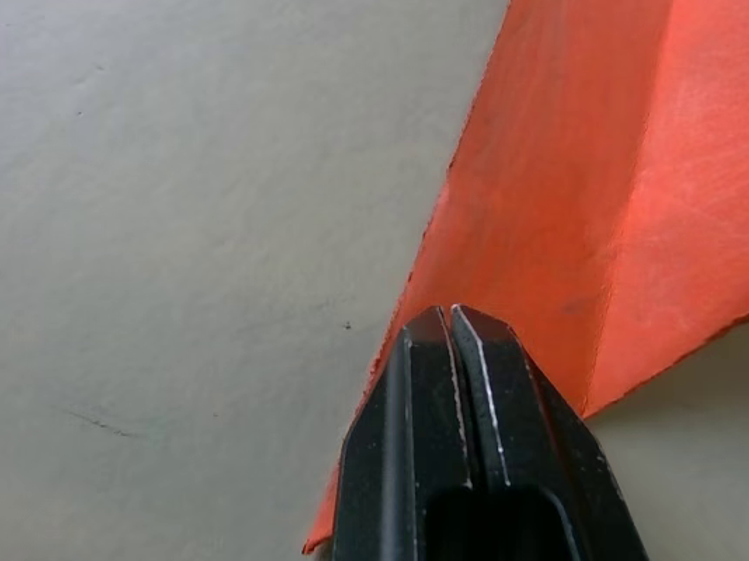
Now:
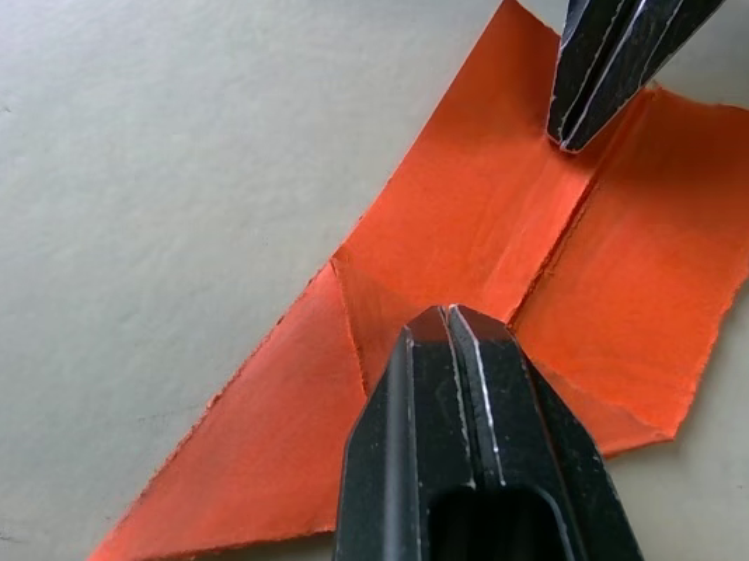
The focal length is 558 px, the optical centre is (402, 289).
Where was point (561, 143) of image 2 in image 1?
moved
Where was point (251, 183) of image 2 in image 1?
[332, 121]
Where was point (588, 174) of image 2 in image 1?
moved
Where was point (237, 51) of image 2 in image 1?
[311, 3]
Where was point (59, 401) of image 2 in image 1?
[164, 322]
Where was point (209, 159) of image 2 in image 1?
[290, 101]
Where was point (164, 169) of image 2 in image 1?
[248, 112]
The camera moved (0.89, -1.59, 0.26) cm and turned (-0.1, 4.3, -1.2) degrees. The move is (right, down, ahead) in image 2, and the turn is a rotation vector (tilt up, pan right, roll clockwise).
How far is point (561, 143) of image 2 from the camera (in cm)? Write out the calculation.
Same point in image 1: it moved, so can't triangulate
Depth ≈ 12.4 cm
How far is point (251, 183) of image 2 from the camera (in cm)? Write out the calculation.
Same point in image 1: (332, 121)
Lens distortion: small
Without the rotation = (332, 121) rotated by (0.1, -4.3, 1.2) degrees = (293, 116)
Shift in y = 116 - 183 = -67 px
Pixels from centre = 116 - 289 = -173 px
Depth = (focal length × move down - pixels from centre × move ahead) / shift = (558 × (-1.59) - (-173) × 0.26) / (-67) = (-887.22 - (-44.98)) / (-67) = -842.24 / (-67) = 12.6 cm
